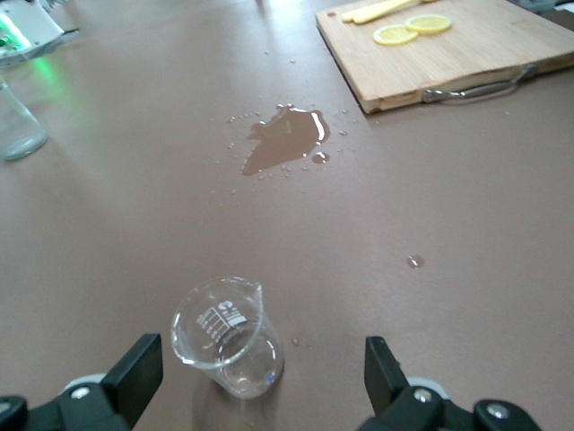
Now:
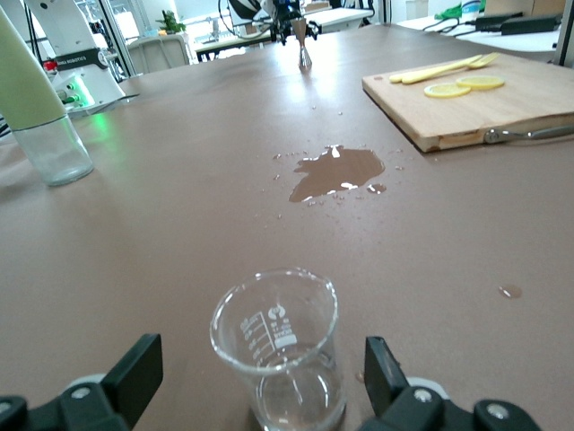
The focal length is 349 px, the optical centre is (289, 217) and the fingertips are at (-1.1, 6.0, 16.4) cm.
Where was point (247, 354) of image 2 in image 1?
[205, 338]
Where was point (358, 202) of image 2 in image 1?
[303, 174]
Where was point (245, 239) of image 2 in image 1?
[204, 218]
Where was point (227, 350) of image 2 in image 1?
[188, 342]
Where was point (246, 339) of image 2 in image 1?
[203, 328]
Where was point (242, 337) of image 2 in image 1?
[200, 327]
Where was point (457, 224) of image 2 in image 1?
[385, 196]
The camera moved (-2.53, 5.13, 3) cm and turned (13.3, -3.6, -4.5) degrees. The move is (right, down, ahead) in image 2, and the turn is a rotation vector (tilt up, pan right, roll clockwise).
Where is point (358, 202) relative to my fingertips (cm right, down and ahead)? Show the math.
In image 1: (303, 174)
Lens distortion: small
Corrected for the turn = (303, 174) rotated by (-13.3, 3.6, 4.5) degrees = (325, 257)
Parallax in y = 257 - 202 = 55 px
Pixels from centre = 257 - 217 = 40 px
Depth = (focal length × move down - pixels from centre × move ahead) / parallax = (349 × 5.13 - 40 × 3) / 55 = (1790.37 - 120) / 55 = 1670.37 / 55 = 30.4 cm
Right of the camera = (x - centre x) × depth / focal length = (358 - 289) × 30.4 / 349 = 6.0 cm
Down from the camera = (y - centre y) × depth / focal length = (202 - 217) × 30.4 / 349 = -1.3 cm
Offset = (right, down, depth) - fingertips = (6.0, -1.3, 30.4) - (-1.1, 6.0, 16.4) = (7.1, -7.3, 14.0) cm
Would the fingertips close on that exact spot? no
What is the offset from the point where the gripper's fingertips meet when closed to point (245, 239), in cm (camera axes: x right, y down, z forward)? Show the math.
In image 1: (204, 218)
Lens distortion: small
Corrected for the turn = (204, 218) rotated by (-13.3, 3.6, 4.5) degrees = (222, 294)
Parallax in y = 294 - 239 = 55 px
Pixels from centre = 294 - 217 = 77 px
Depth = (focal length × move down - pixels from centre × move ahead) / parallax = (349 × 5.13 - 77 × 3) / 55 = (1790.37 - 231) / 55 = 1559.37 / 55 = 28.4 cm
Right of the camera = (x - centre x) × depth / focal length = (245 - 289) × 28.4 / 349 = -3.6 cm
Down from the camera = (y - centre y) × depth / focal length = (239 - 217) × 28.4 / 349 = 1.8 cm
Offset = (right, down, depth) - fingertips = (-3.6, 1.8, 28.4) - (-1.1, 6.0, 16.4) = (-2.5, -4.2, 12.0) cm
Would the fingertips close on that exact spot? no
